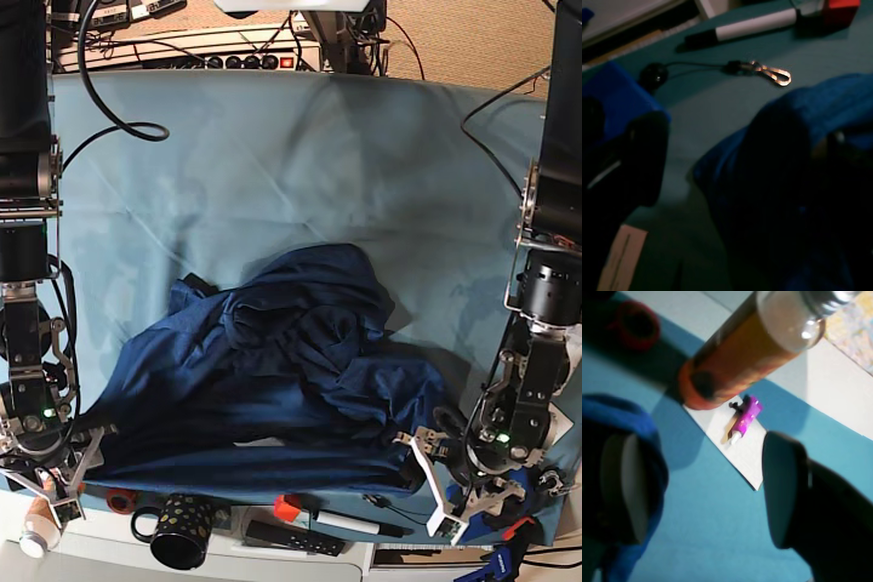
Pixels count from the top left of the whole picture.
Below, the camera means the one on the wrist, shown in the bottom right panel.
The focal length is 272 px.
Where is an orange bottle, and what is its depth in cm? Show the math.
Position in the image: (744, 350)
Edge pixels: (737, 308), (790, 361)
Span in pixels = √((790 − 737)² + (361 − 308)²) = 75 px
Physical span ≈ 6.0 cm
Depth = focal length × physical span ÷ span in pixels = 272 × 6.0 ÷ 75 = 21.8 cm
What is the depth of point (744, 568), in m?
0.305
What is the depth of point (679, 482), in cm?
28.5
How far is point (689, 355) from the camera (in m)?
0.332
